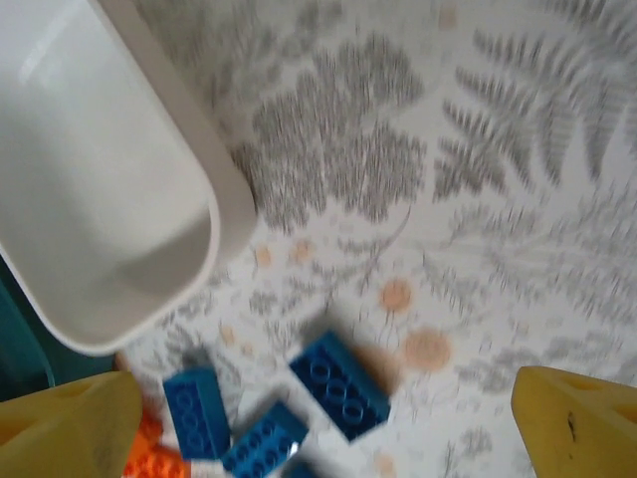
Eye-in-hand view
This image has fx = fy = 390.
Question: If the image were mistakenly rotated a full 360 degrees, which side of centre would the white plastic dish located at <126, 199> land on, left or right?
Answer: Left.

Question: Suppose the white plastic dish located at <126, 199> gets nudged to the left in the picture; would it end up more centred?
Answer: No.

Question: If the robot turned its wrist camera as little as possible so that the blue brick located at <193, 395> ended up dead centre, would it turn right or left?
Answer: Left.

